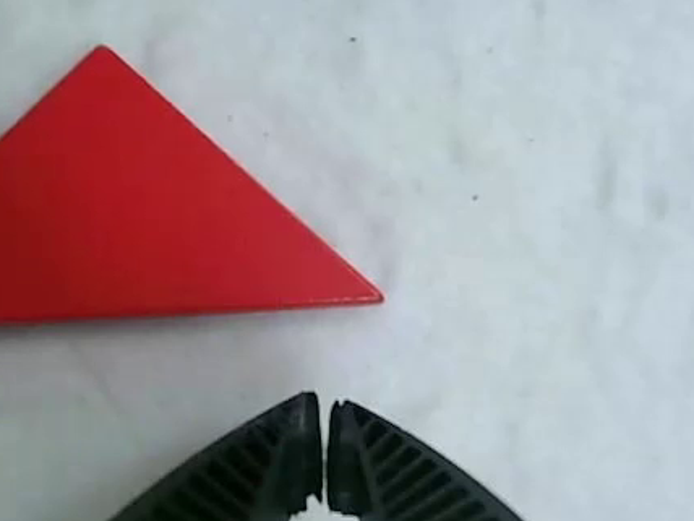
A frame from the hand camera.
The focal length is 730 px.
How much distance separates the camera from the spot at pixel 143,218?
5.1 inches

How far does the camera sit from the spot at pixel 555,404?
5.7 inches

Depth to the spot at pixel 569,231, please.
5.9 inches

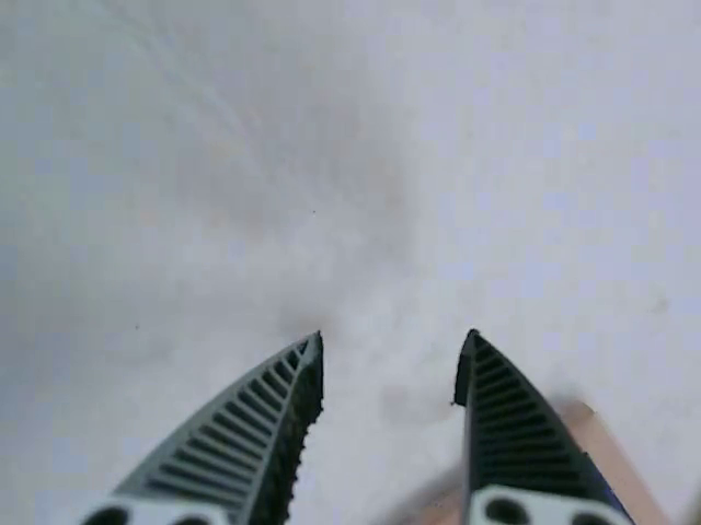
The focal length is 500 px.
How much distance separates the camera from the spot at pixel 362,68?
5.6 inches

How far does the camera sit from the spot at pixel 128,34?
5.3 inches

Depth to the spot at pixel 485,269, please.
6.0 inches

